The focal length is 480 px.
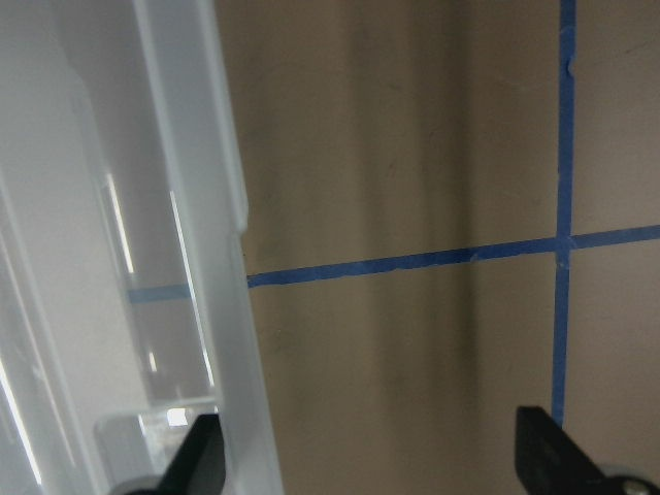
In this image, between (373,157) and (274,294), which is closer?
(373,157)

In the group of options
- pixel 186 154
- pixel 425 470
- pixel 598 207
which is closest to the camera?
pixel 186 154

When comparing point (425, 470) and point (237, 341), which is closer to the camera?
point (237, 341)

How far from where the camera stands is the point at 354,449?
14.44 inches

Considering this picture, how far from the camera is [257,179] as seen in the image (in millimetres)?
305

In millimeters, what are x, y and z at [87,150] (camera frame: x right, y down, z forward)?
(-150, -60, 294)

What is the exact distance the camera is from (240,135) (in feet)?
0.974

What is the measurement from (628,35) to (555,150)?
0.079m

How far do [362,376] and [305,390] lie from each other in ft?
0.139

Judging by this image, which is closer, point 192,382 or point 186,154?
point 186,154

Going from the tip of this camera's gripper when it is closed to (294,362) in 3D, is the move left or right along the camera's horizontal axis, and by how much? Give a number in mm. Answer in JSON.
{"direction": "left", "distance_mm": 39}

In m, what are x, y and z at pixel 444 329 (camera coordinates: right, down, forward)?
(0.080, 0.058, 0.342)

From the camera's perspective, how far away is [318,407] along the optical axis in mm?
355

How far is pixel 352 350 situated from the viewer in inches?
13.50

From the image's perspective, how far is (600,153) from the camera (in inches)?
12.27

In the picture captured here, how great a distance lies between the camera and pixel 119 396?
342 mm

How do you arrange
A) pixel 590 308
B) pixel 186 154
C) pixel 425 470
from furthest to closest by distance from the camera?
pixel 425 470 > pixel 590 308 > pixel 186 154

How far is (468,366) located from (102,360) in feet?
0.855

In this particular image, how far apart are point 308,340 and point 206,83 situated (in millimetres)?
182

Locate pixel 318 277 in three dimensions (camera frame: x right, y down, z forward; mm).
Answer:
(-10, 21, 326)

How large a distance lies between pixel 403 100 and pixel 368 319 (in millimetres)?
148

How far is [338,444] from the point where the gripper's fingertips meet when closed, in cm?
22.5

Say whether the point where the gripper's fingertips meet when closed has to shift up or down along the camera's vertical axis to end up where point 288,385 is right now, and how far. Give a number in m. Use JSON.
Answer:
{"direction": "down", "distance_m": 0.042}

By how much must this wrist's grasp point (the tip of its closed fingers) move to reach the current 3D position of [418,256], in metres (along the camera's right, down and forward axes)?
(0.047, -0.052, 0.165)

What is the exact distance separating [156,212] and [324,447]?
8.35 inches

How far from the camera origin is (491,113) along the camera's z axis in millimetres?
301

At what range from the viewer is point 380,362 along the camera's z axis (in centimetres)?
34.7
